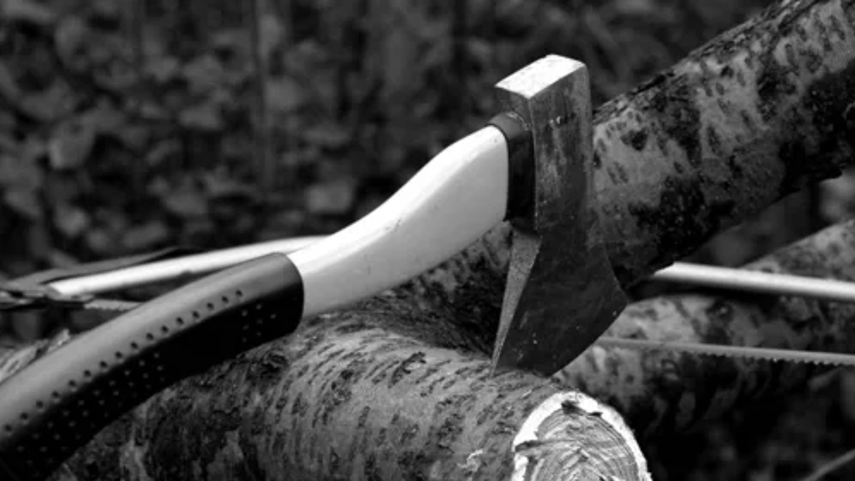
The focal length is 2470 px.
Input: Say the depth of the axe.
Output: Roughly 113.3cm
Input: In this picture, how far from the camera is the axe head?
Output: Roughly 118.0cm
Input: Please report the distance between the lens and the textured grip at (103, 382).
Output: Roughly 107.7cm
